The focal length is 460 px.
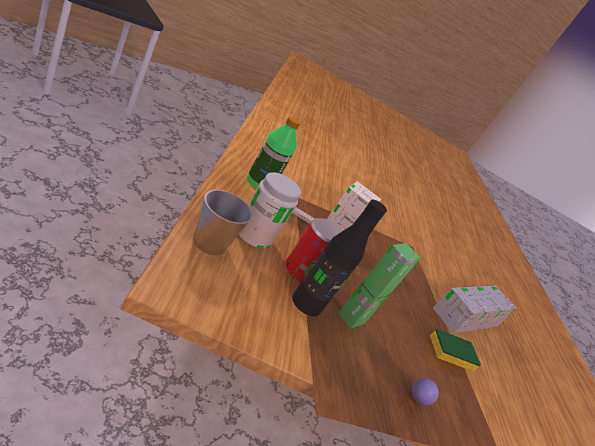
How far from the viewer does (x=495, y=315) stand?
3.445ft

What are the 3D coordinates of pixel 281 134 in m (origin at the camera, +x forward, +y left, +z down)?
(1.006, 0.035, -0.191)

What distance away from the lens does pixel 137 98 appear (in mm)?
2494

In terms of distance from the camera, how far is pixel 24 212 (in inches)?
58.96

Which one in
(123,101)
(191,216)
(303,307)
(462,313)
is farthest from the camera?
(123,101)

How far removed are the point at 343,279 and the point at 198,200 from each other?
0.337 m

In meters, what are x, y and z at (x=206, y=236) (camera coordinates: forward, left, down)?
(0.778, 0.153, 0.022)

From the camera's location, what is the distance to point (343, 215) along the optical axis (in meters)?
1.034

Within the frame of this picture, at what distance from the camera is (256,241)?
0.869m

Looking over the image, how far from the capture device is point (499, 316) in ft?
3.505

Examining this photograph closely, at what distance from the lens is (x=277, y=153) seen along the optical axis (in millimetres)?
1014

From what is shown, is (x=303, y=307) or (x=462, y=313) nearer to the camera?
(x=303, y=307)

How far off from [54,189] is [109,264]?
0.382 meters

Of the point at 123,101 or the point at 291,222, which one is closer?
the point at 291,222

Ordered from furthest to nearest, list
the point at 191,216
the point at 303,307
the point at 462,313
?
1. the point at 462,313
2. the point at 191,216
3. the point at 303,307

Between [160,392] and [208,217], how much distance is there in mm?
712

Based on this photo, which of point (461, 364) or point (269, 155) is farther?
point (269, 155)

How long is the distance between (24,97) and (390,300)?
183.5cm

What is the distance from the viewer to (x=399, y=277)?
0.791 m

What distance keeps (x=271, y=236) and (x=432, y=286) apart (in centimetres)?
46.7

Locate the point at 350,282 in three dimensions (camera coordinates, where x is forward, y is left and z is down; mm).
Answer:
(953, -109, 123)

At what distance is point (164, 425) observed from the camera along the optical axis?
3.885 feet

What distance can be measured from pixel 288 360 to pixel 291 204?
0.279 metres
